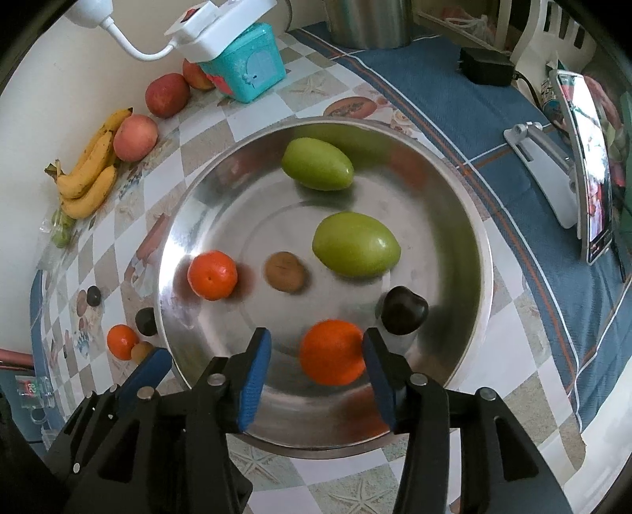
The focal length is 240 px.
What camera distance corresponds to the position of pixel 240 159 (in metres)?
0.177

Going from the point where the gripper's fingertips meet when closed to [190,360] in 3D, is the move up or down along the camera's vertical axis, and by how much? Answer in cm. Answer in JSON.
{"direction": "down", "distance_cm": 2.9}

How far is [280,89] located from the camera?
0.225m

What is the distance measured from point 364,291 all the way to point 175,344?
14.3cm

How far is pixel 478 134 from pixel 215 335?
294 mm

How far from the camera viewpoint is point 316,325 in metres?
0.141

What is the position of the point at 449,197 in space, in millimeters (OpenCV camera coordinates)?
(86, -47, 132)

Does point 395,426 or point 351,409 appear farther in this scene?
point 351,409

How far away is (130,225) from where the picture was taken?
23.1 cm

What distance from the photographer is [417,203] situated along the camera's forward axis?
15.5 centimetres

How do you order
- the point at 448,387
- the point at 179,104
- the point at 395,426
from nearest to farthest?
the point at 395,426, the point at 448,387, the point at 179,104

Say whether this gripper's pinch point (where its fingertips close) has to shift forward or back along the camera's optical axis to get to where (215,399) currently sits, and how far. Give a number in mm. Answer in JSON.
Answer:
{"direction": "back", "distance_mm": 65}

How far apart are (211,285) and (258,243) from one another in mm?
50

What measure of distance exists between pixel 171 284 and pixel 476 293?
214mm

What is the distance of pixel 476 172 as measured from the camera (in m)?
0.157

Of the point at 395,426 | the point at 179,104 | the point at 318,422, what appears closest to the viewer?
the point at 395,426

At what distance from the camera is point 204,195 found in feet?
0.590

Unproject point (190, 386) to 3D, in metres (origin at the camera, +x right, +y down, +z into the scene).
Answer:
(-0.087, 0.079, 0.139)

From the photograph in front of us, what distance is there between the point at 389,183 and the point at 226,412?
0.171m

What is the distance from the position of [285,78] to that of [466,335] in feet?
1.057

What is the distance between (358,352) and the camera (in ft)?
0.413

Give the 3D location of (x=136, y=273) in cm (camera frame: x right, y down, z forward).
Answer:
(-19.4, 0.1, 21.3)

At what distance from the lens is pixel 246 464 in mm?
149

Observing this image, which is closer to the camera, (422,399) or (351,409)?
(422,399)

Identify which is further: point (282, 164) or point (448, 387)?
point (282, 164)

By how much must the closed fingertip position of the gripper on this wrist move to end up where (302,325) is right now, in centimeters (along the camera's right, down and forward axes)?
(-0.9, 0.0, 3.5)

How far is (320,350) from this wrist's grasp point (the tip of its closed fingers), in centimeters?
0.7
